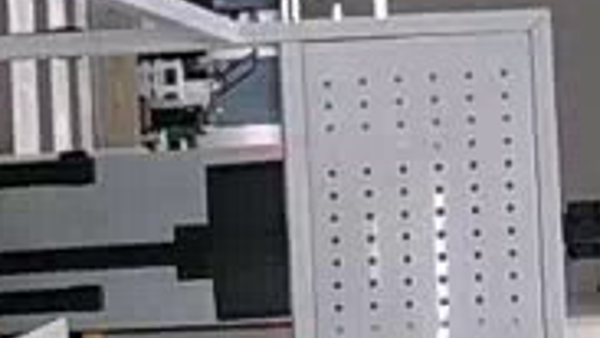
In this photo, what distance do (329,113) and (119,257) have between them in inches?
37.41

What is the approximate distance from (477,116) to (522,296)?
0.13m

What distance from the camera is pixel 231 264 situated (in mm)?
1400

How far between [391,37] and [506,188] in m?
0.14

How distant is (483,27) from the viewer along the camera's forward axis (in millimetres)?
544

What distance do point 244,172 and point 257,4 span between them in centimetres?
652.0

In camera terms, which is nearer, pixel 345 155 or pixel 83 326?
pixel 345 155

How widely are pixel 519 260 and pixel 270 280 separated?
38.02 inches

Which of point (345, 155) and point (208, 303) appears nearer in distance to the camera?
point (345, 155)

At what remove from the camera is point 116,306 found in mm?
2090

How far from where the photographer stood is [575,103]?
3.14 m

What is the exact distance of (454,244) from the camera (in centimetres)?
52.8

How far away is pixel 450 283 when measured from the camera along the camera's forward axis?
1.726ft

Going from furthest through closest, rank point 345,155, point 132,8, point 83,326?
point 83,326 > point 345,155 > point 132,8

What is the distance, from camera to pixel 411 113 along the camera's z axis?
0.53m

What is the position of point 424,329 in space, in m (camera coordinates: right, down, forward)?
(0.087, 0.116, 0.521)

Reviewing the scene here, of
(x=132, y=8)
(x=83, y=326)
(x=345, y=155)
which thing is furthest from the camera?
(x=83, y=326)

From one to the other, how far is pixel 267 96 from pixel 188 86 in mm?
895

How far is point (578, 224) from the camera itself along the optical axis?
1.44 m

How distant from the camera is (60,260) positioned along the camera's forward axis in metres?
1.35

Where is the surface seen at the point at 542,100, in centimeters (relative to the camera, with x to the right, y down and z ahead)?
(16.8, -4.7, 54.8)

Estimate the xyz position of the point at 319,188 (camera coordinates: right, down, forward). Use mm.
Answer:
(12, 15, 519)

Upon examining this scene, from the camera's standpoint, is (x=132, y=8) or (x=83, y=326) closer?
(x=132, y=8)
